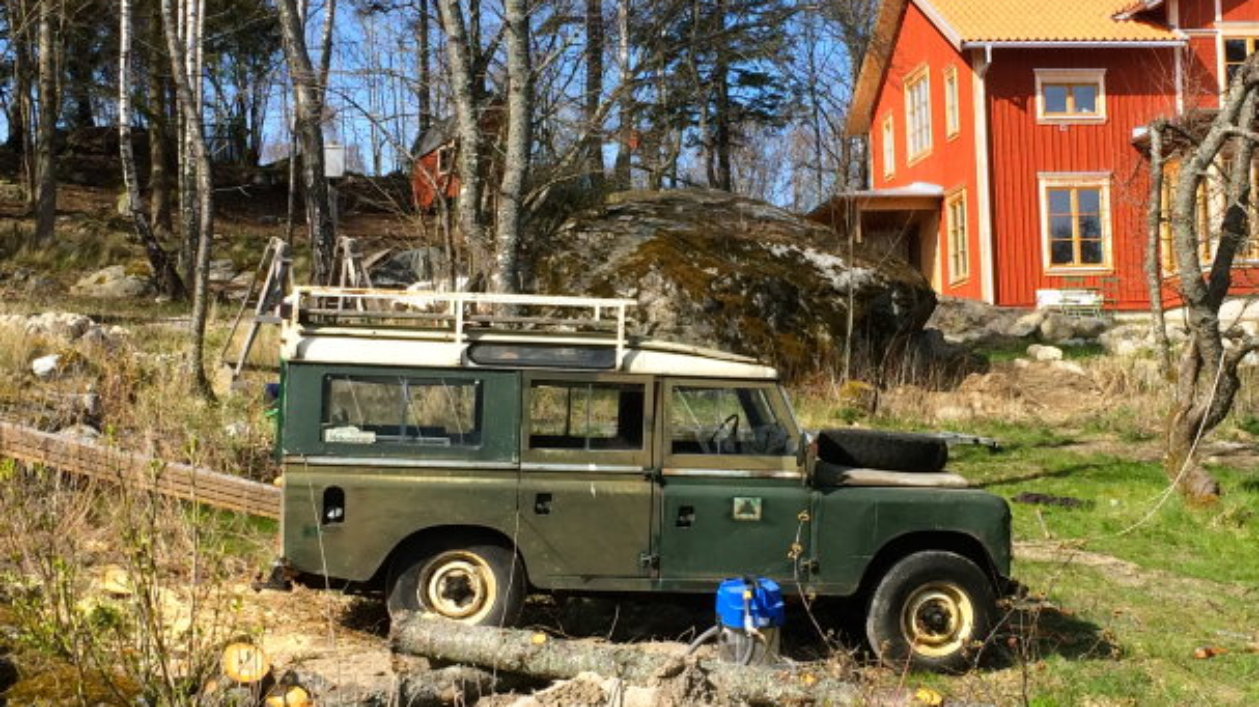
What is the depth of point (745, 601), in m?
6.832
